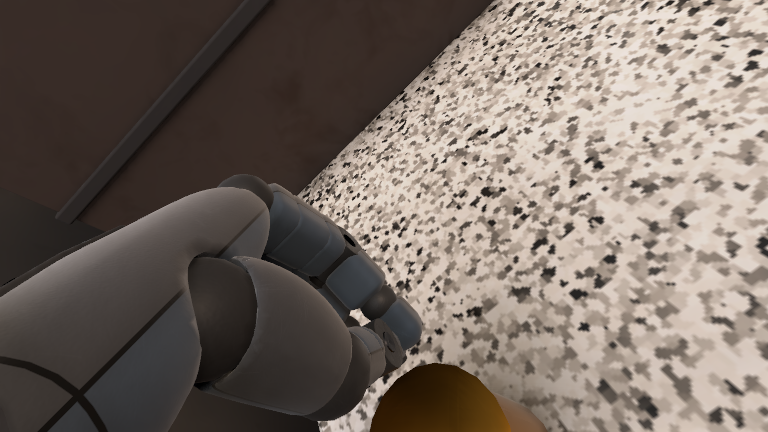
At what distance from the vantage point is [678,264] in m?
0.160

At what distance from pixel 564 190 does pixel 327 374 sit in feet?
0.570

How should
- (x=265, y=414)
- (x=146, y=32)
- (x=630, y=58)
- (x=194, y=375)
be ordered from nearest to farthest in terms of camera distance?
(x=194, y=375) < (x=630, y=58) < (x=146, y=32) < (x=265, y=414)

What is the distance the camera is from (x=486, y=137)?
0.261 m

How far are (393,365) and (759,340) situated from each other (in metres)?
0.131

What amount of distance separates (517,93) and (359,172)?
0.141 m

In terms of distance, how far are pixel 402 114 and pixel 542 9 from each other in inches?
5.28

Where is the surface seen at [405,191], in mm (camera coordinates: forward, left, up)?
(284, -16, 18)

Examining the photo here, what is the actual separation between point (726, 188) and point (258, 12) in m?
0.294

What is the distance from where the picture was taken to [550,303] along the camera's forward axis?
0.183m

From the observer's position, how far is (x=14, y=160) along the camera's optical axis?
0.270 m

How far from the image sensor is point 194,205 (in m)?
0.084

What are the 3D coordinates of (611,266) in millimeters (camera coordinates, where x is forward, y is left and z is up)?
(175, -105, -23)

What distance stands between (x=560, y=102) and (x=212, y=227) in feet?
0.750

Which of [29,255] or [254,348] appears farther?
[29,255]

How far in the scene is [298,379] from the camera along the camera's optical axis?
77 millimetres

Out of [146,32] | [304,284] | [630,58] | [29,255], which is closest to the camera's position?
[304,284]

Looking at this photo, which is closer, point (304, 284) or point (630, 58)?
point (304, 284)

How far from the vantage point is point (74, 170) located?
0.946 feet

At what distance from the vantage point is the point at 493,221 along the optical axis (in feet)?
0.737

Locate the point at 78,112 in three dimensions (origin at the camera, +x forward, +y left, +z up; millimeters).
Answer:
(268, 217, 74)

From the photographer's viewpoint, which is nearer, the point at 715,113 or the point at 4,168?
the point at 715,113

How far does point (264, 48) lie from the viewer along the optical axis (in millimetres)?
289
